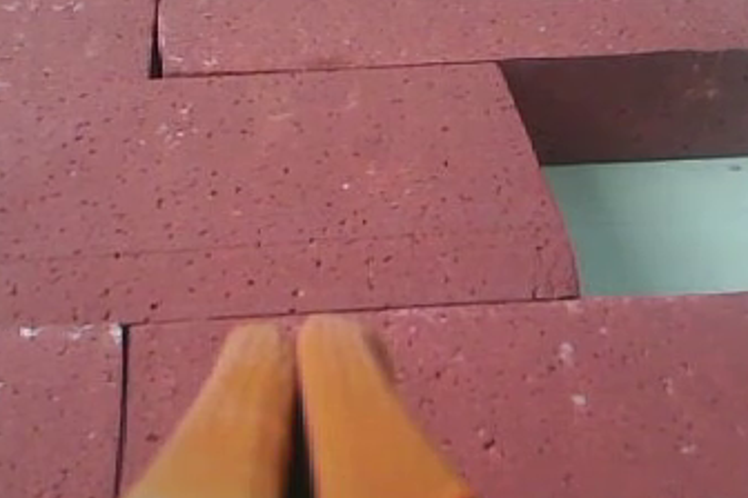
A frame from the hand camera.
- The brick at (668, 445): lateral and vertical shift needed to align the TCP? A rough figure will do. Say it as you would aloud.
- Nine centimetres right and nine centimetres down
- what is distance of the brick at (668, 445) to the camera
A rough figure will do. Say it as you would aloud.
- Twenty-six centimetres
